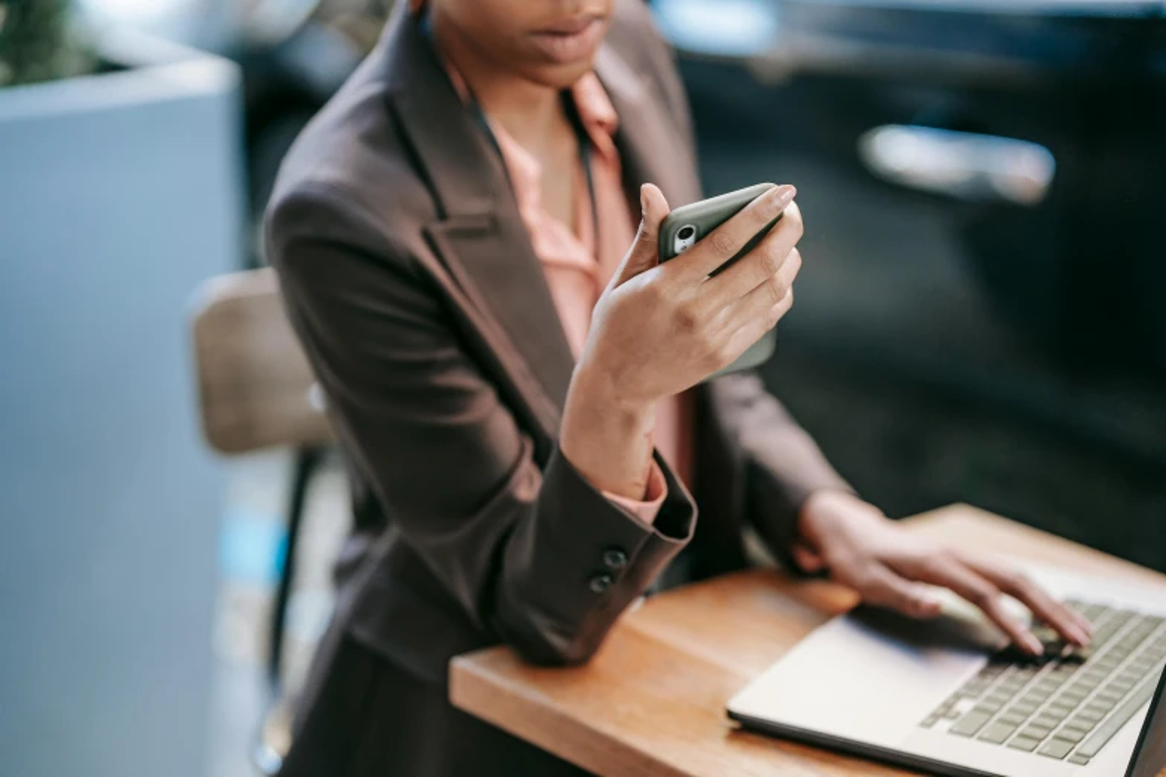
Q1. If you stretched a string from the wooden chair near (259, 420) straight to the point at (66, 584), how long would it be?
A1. My estimate is 0.30m.

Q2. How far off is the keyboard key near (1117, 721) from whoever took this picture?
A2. Roughly 1.47m from the viewpoint.

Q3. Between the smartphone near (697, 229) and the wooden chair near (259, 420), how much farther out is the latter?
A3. I'd say 0.87m.

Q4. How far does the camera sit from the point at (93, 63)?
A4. Around 2.53m.

